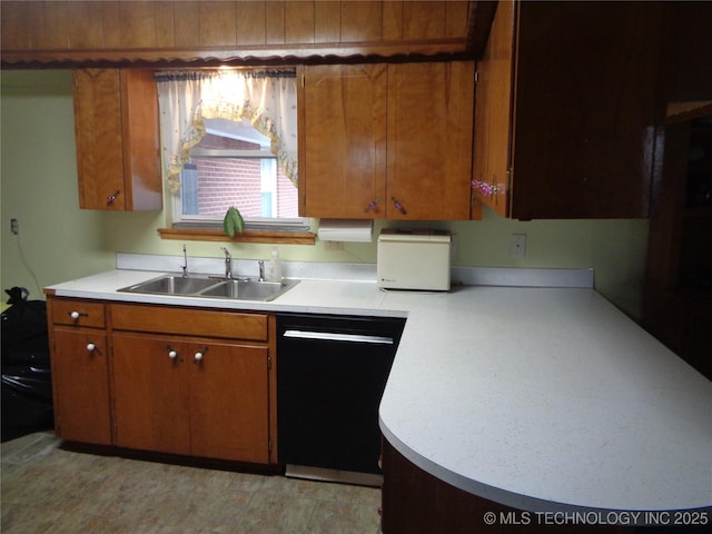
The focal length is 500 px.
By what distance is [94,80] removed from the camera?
2604 millimetres

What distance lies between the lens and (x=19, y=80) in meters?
3.01

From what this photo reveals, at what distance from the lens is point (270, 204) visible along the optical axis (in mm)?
2916

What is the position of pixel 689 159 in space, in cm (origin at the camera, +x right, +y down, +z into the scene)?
(140, -45, 212)

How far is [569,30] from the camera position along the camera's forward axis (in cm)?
116

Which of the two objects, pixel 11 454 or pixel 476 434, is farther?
pixel 11 454

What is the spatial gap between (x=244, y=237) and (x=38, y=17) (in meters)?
1.51

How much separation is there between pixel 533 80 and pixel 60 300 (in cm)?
237

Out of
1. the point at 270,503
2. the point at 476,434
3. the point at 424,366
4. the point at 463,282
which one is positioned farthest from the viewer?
the point at 463,282

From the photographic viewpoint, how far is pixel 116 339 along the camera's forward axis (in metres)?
2.45

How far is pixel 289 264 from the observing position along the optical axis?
2.82 meters

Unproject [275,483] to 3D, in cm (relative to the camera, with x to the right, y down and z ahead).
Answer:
(-38, 102, 238)

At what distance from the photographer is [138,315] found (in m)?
2.40

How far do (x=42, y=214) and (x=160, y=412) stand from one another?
1.57 m

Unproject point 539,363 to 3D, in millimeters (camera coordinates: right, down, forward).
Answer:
(540, 284, 1488)

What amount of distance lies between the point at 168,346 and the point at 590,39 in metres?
2.09

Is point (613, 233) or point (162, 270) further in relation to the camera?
point (162, 270)

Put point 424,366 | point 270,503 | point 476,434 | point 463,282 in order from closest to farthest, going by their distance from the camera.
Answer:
point 476,434
point 424,366
point 270,503
point 463,282

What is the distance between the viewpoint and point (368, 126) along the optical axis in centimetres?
237

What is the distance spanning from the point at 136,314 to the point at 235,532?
1.08 metres

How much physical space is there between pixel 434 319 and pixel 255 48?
1.55 meters

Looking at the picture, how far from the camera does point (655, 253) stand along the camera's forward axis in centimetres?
233

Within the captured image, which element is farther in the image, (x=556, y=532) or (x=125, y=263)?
(x=125, y=263)
